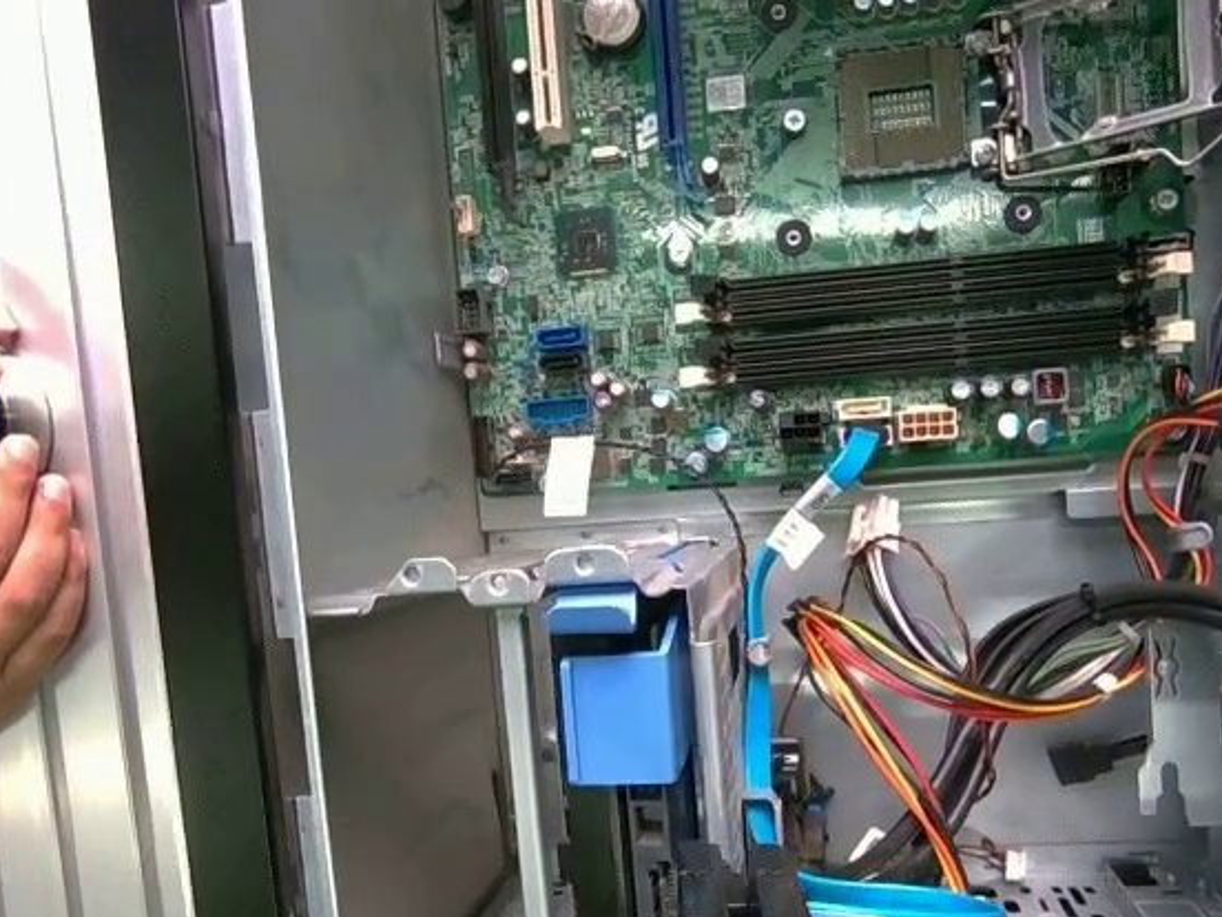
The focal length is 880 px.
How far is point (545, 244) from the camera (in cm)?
30.8
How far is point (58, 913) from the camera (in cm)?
38.0
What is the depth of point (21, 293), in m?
0.360
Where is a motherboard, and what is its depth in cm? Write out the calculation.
Location: (753, 238)
Opposite edges: (456, 245), (1184, 234)
Size in the image = sqrt((1184 - 456)^2 + (245 - 234)^2) = 728 px
True size: about 24.1 cm
Depth = focal length * true size / size in the image = 880 * 24.1 / 728 = 29.1 cm
